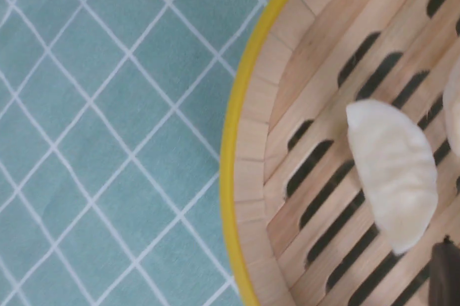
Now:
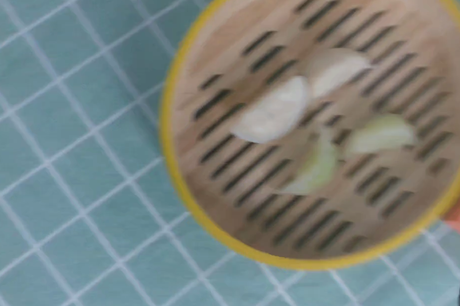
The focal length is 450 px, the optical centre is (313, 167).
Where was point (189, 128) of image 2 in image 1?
[277, 208]
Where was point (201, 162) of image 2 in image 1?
[303, 256]
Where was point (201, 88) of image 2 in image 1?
[287, 145]
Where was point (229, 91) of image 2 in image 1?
[327, 142]
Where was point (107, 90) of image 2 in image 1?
[185, 159]
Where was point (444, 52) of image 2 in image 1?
out of view
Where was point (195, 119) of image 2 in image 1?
[286, 192]
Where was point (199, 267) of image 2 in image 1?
out of view
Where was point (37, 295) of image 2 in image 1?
out of view
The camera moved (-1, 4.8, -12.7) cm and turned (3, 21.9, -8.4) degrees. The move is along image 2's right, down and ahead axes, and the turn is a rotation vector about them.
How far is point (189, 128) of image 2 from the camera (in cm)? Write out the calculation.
Same point in image 1: (277, 208)
Lens distortion: small
Without the rotation = (277, 208) rotated by (-3, -21.9, 8.4) degrees = (80, 218)
Shift in x = 80 − 189 = -109 px
Pixels from centre = 80 − 313 = -233 px
Depth = (focal length × move right − pixels from centre × move ahead) / shift = (450 × (-1) − (-233) × (-12.7)) / (-109) = (-450 − 2959.1) / (-109) = -3409.1 / (-109) = 31.3 cm
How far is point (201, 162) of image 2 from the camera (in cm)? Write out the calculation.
Same point in image 1: (303, 256)
Lens distortion: small
Without the rotation = (303, 256) rotated by (-3, -21.9, 8.4) degrees = (103, 274)
Shift in y = 274 − 162 = 112 px
Pixels from centre = 274 − 167 = 107 px
Depth = (focal length × move down − pixels from centre × move ahead) / shift = (450 × 4.8 − 107 × (-12.7)) / 112 = (2160 − (-1358.9)) / 112 = 3518.9 / 112 = 31.4 cm
